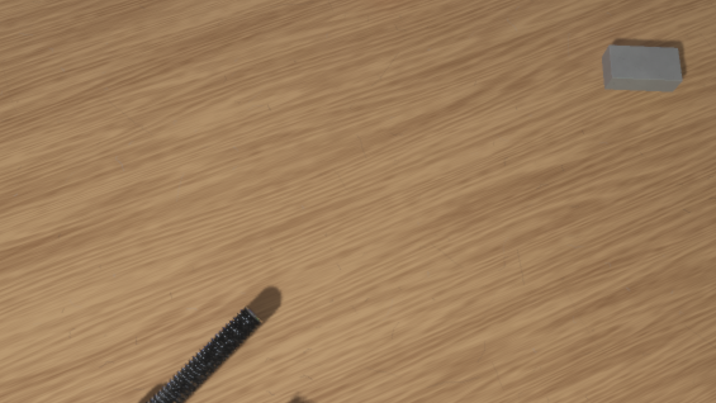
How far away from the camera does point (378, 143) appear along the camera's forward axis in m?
0.488

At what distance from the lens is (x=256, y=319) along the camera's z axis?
427 millimetres

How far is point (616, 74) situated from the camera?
18.48 inches

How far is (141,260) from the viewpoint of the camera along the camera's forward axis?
471 millimetres

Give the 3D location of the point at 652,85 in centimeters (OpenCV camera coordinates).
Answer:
(26.6, -10.5, 47.4)

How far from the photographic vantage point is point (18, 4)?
1.838 ft

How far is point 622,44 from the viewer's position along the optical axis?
19.73 inches

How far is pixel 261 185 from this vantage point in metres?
0.484

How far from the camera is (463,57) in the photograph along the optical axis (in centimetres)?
50.9

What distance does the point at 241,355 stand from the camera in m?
0.440
